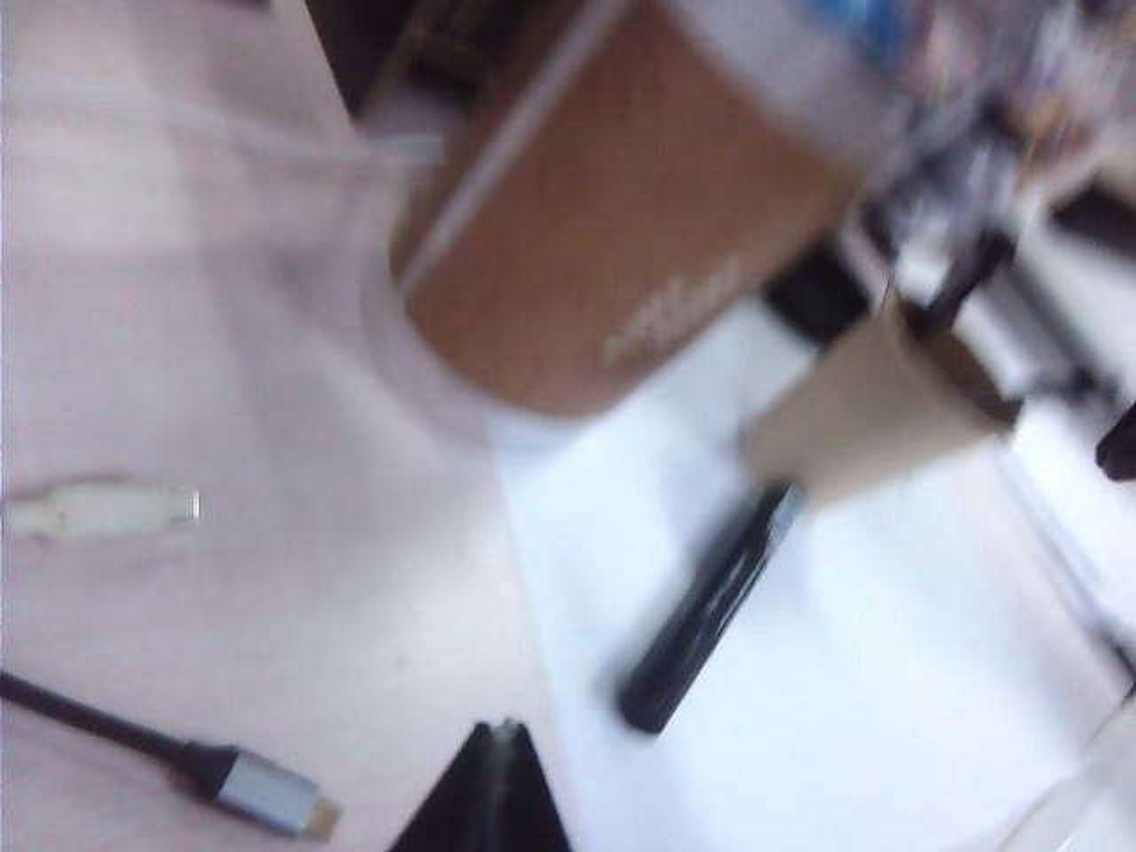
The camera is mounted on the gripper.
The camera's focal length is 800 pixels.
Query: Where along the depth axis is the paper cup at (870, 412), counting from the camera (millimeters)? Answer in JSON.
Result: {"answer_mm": 309}
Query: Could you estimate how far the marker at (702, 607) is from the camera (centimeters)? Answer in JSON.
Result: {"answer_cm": 27.8}
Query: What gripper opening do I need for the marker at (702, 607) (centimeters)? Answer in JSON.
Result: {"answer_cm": 1.8}
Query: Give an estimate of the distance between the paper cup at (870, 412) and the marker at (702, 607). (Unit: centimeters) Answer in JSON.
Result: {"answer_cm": 10.2}
